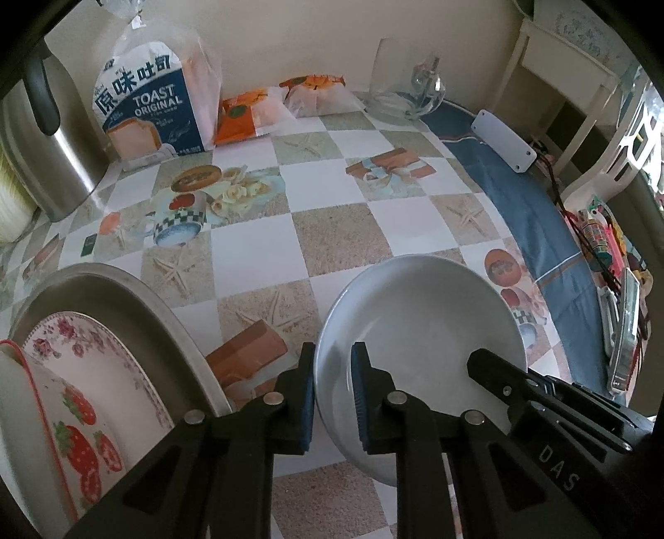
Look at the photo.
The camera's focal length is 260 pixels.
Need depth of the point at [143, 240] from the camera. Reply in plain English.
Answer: The point at [143, 240] appears at a camera distance of 17.7 cm.
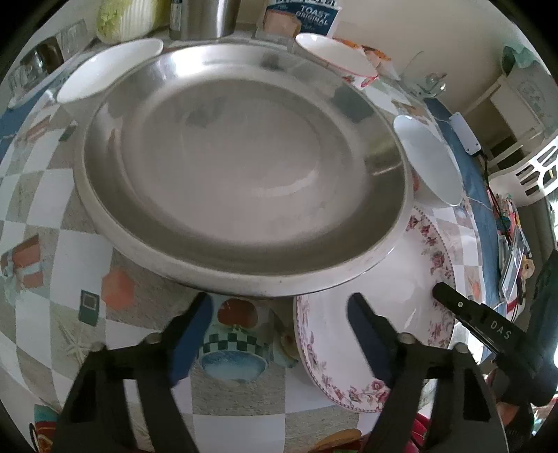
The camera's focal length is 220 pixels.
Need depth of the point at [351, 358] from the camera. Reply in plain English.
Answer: The point at [351, 358] appears at a camera distance of 14.2 cm.
